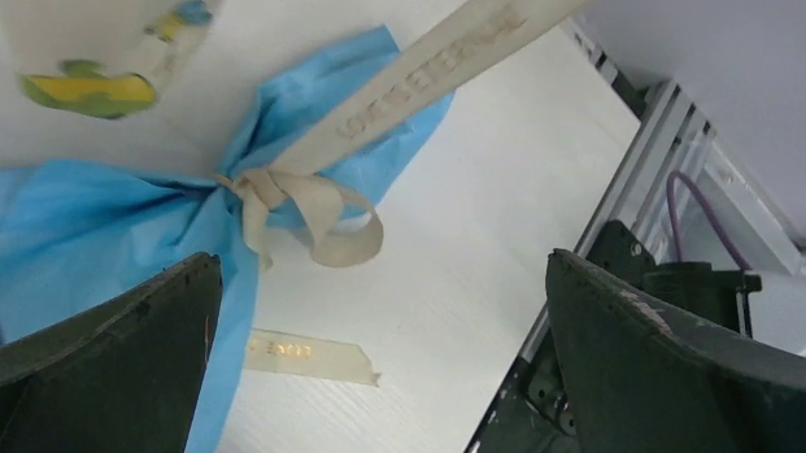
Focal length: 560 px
Someone sees this photo directly on a screen. Which half, left or right, should they look at to find the part of the blue paper near [5, 247]?
[a] right [b] left
b
If the picture stays fixed, which way must the frame move to put the blue paper near [5, 247] in the centre, left or right?
[a] left [b] right
a
